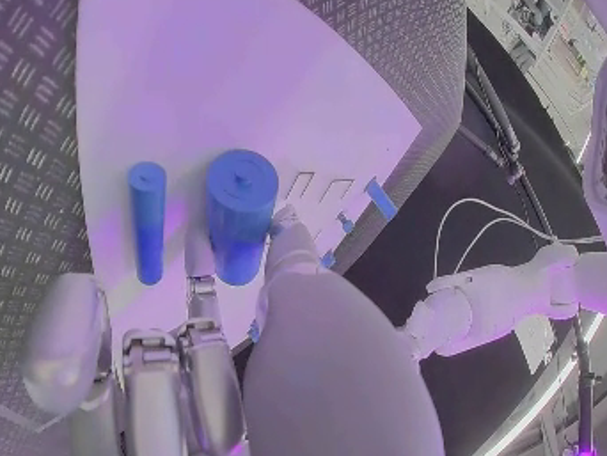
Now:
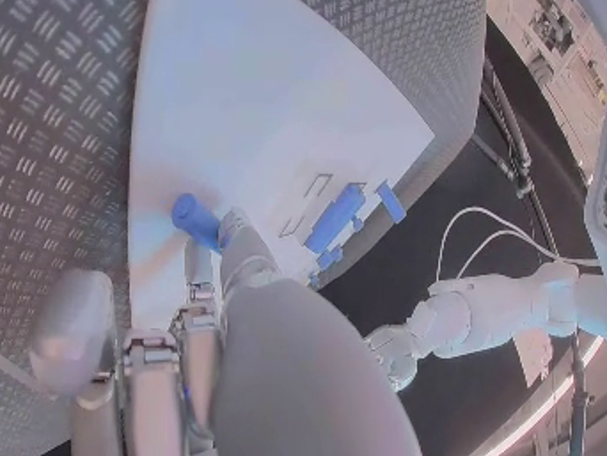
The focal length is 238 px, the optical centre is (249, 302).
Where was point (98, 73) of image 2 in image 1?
[34, 80]
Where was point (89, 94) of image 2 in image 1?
[27, 105]
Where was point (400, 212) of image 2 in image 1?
[391, 210]
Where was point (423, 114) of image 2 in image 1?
[408, 104]
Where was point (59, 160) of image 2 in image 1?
[4, 180]
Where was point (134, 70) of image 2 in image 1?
[71, 71]
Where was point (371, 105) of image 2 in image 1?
[352, 94]
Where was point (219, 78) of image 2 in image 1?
[169, 70]
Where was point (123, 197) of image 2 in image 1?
[79, 215]
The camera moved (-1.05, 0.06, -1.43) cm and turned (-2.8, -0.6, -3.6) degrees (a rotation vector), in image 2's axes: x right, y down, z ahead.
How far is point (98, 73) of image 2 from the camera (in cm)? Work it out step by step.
In image 1: (34, 80)
Lens distortion: too large to triangulate
Estimated depth ≈ 5.1 cm
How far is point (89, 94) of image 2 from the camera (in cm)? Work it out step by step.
In image 1: (27, 105)
Lens distortion: too large to triangulate
Estimated depth ≈ 5.4 cm
